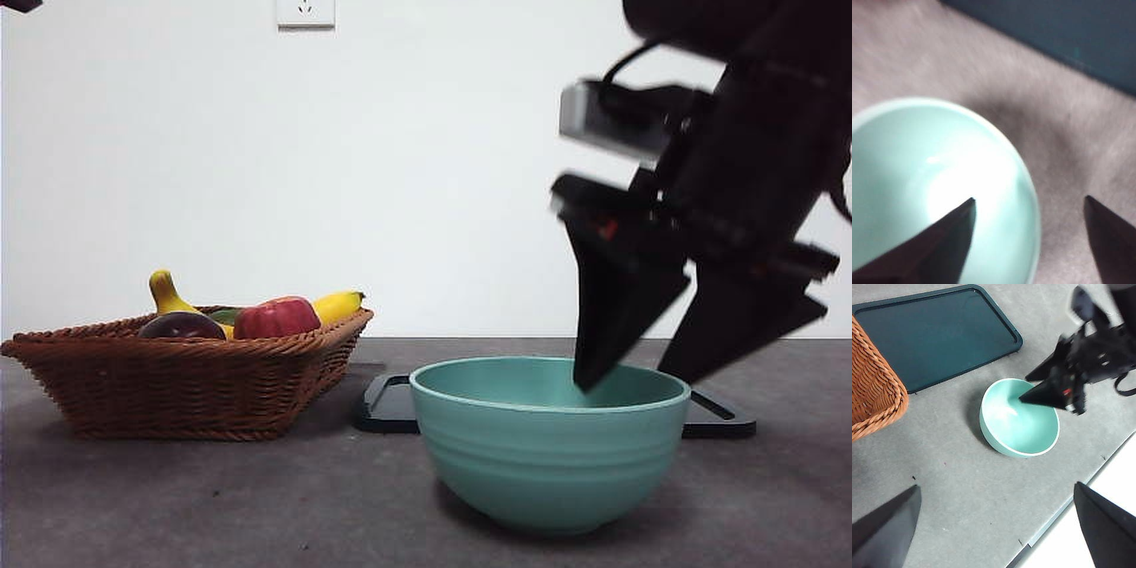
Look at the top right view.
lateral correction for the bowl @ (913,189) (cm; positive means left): +7.6
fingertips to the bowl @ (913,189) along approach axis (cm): 4.7
